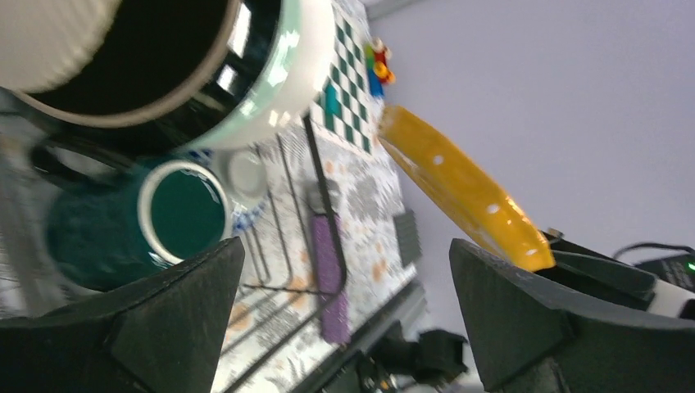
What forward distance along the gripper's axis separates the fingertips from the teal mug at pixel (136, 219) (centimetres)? Approximately 3.6 centimetres.
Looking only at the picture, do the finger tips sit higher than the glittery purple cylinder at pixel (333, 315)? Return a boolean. True.
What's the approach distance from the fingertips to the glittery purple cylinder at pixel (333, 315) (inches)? About 4.6 inches.
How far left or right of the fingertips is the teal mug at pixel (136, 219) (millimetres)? Close to 117 millimetres to the left.
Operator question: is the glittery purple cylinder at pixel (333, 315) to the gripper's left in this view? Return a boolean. true
